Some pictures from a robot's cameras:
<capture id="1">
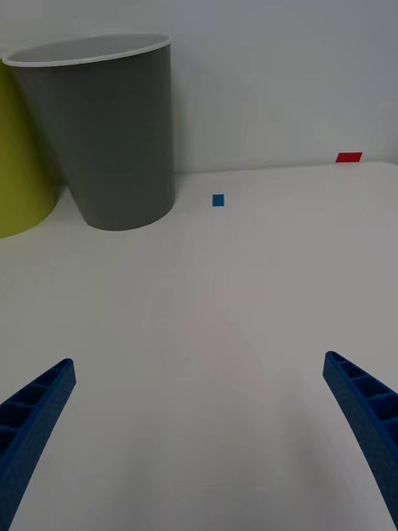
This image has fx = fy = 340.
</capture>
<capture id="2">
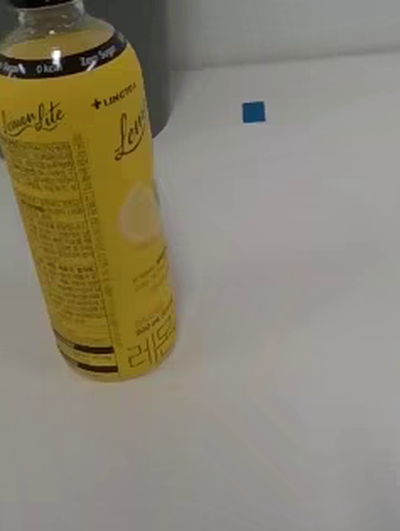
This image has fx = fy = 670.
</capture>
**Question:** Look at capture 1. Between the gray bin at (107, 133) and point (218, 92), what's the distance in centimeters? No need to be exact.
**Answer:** 24 cm

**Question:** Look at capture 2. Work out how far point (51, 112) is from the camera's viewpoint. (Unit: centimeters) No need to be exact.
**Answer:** 24 cm

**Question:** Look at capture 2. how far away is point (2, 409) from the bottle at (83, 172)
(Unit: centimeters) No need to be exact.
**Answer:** 13 cm

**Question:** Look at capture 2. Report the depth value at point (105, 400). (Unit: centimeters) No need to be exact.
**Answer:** 32 cm

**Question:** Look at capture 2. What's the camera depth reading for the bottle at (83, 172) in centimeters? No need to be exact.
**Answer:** 26 cm

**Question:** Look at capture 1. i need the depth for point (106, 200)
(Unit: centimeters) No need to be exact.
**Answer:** 47 cm

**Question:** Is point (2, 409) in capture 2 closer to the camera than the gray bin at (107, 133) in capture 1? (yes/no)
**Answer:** yes

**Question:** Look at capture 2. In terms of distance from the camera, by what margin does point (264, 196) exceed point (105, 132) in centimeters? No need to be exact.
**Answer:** 20 cm

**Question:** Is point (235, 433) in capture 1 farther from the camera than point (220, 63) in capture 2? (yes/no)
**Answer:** no

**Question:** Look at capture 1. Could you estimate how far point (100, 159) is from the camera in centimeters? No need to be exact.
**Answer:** 42 cm

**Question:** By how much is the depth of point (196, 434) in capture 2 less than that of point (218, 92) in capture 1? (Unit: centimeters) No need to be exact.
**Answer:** 24 cm

